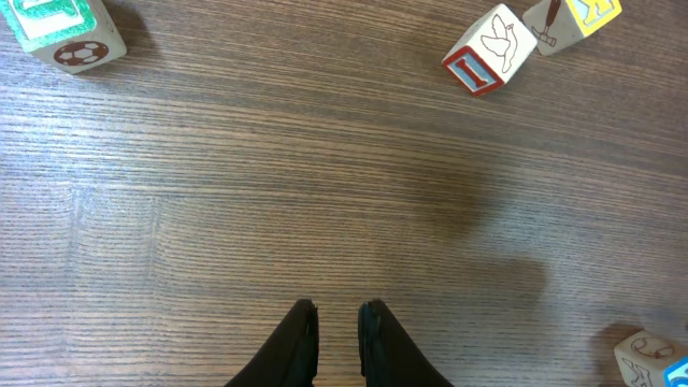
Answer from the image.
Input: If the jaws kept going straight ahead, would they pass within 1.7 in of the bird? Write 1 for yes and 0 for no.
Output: 0
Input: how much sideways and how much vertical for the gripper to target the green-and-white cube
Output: 4.5 in left / 2.8 in up.
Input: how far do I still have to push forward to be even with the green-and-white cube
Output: About 3.3 in.
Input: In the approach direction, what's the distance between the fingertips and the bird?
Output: About 4.8 in.
